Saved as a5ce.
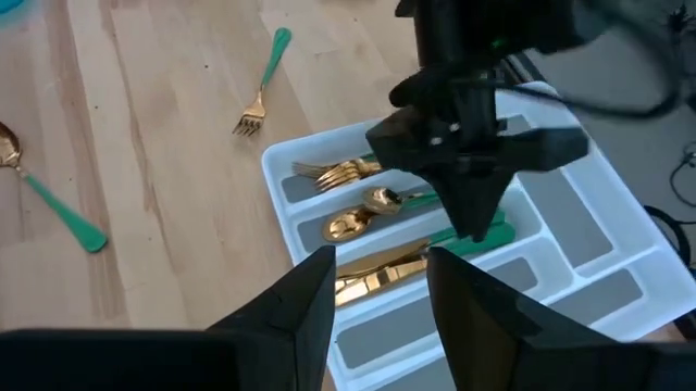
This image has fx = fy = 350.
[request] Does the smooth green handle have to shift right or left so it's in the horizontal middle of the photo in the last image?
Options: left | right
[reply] right
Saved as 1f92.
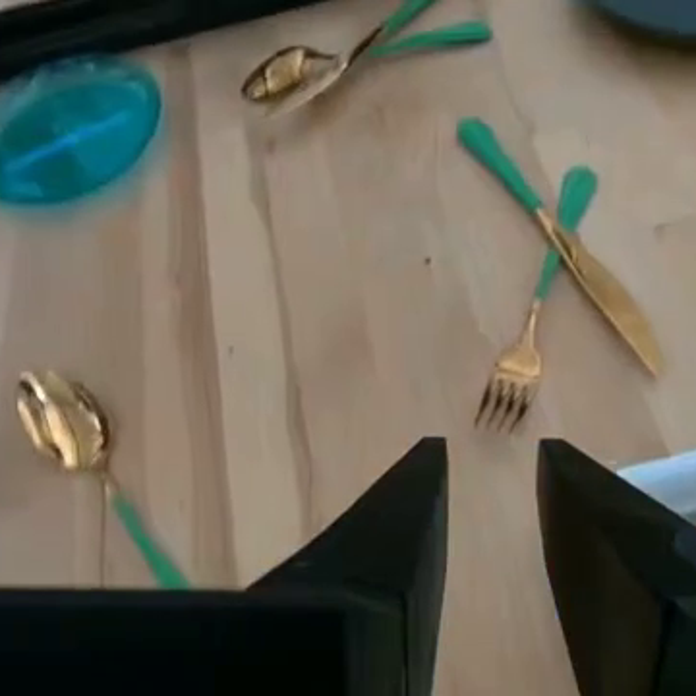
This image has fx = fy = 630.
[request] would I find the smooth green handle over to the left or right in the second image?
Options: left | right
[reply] right
